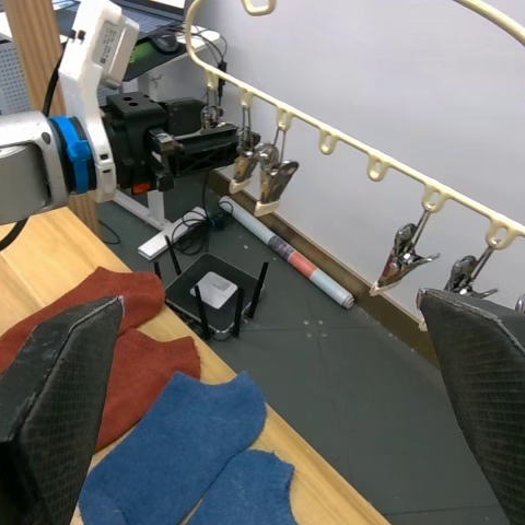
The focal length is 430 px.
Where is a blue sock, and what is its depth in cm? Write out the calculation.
Pixel: (151, 480)
Edge pixels: (137, 424), (208, 485)
Apparent size = √((208 − 137)² + (485 − 424)²) = 94 px
Real size ≈ 7.6 cm
Distance from the camera = focal length × real size ÷ apparent size = 430 × 7.6 ÷ 94 = 34.8 cm
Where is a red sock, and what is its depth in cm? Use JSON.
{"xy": [141, 289], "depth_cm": 46.4}
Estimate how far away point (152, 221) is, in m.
1.431
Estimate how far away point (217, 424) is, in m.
0.365
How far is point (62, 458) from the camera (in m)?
0.070
